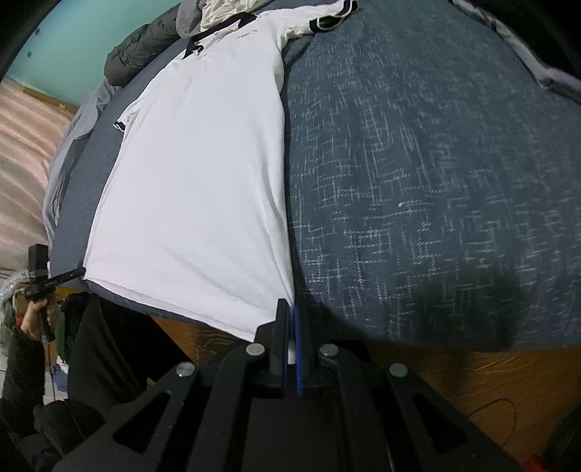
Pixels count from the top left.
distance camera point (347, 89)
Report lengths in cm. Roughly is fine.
17 centimetres

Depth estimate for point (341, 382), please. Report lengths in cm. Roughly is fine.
6 centimetres

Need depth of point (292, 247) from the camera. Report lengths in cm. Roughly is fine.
15 centimetres

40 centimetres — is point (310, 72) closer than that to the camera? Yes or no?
Yes

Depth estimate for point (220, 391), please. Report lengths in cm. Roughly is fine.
6 centimetres

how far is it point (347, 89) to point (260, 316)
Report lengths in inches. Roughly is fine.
8 inches

